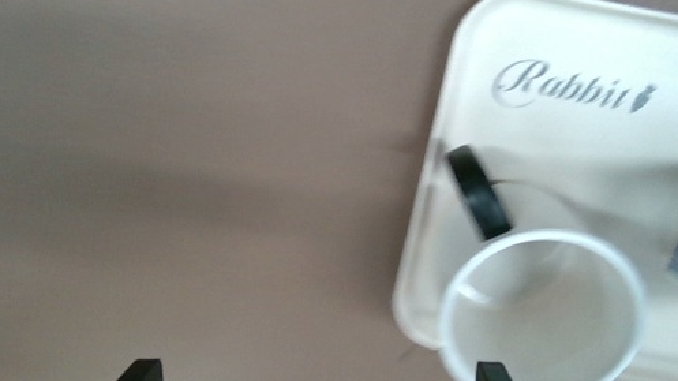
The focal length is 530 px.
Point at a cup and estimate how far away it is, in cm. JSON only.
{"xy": [546, 301], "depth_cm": 31.7}
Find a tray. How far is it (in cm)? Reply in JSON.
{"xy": [607, 103], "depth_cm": 29.2}
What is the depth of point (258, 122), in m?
0.310
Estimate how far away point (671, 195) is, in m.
0.308
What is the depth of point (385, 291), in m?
0.341
